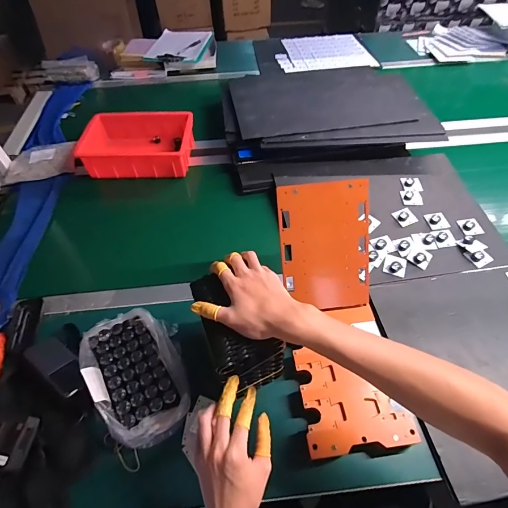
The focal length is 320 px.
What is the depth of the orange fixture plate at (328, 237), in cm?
58.9
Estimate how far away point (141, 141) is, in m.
0.874
